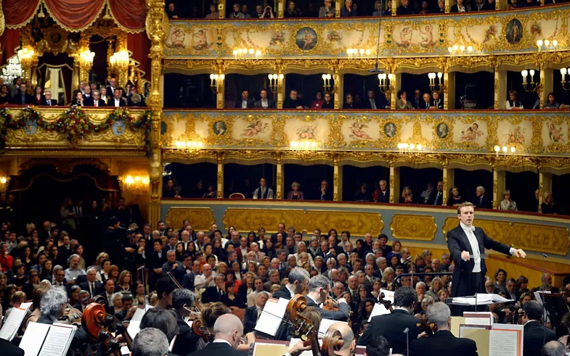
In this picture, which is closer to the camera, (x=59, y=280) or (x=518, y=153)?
(x=59, y=280)

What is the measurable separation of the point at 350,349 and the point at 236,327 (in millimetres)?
1190

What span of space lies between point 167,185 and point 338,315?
65.5 feet

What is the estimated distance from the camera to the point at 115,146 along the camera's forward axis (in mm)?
29740

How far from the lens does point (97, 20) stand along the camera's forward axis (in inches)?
1225

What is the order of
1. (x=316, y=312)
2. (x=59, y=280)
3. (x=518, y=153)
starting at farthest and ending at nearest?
(x=518, y=153)
(x=59, y=280)
(x=316, y=312)

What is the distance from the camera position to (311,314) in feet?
30.8

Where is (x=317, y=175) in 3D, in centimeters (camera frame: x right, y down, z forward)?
(113, -10, 3272)

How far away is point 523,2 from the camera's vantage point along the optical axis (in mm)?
27734

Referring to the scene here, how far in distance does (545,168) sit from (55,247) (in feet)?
44.7

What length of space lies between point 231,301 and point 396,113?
12688 mm

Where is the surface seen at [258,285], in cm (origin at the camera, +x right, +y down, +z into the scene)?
(-52, 209, 1837)

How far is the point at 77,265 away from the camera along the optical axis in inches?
783

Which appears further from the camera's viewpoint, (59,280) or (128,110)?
(128,110)

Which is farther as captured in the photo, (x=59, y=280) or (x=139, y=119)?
(x=139, y=119)

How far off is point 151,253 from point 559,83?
1341 centimetres

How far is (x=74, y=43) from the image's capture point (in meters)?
31.4

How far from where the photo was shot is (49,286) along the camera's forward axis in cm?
1206

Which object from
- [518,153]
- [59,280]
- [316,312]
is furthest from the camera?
[518,153]

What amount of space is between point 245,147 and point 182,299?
19.9 m

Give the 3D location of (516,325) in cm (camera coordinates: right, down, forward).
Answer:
(245, 157, 999)

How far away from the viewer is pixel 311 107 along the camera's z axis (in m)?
31.0

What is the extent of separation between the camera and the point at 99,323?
905cm
